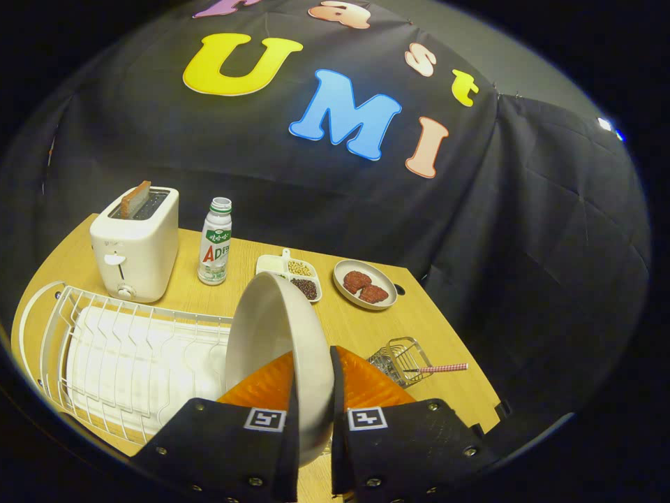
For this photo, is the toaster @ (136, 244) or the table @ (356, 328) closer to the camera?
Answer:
the toaster
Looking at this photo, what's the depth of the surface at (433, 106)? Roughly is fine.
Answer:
71 cm
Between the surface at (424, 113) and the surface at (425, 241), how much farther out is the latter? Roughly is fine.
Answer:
35 cm
